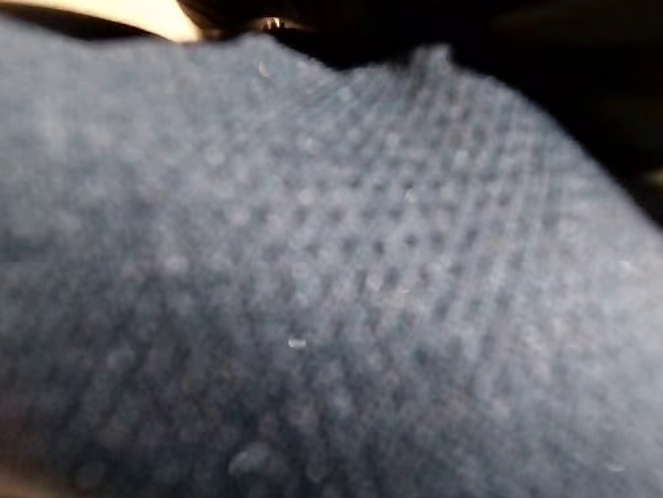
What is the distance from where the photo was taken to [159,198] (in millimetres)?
53

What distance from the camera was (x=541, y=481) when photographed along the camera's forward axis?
0.05 m

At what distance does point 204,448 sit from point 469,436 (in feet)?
0.10

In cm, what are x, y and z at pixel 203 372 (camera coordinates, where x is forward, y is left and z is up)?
(5.1, 1.6, -1.5)

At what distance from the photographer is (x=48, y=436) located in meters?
0.05

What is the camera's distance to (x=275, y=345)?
0.05m

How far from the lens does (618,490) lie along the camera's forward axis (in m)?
0.05

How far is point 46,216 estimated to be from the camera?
0.05m

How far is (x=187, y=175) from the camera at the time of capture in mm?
55

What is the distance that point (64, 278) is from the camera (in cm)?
5.2

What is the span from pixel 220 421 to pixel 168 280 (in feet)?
0.06

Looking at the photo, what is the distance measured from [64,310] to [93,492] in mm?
22

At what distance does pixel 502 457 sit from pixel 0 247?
0.213 ft

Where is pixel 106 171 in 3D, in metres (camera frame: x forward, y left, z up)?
(0.054, 0.028, 0.010)

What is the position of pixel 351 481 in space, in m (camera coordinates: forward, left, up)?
(0.049, -0.002, -0.028)

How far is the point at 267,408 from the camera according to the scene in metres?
0.05

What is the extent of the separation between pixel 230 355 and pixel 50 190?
3.0 cm
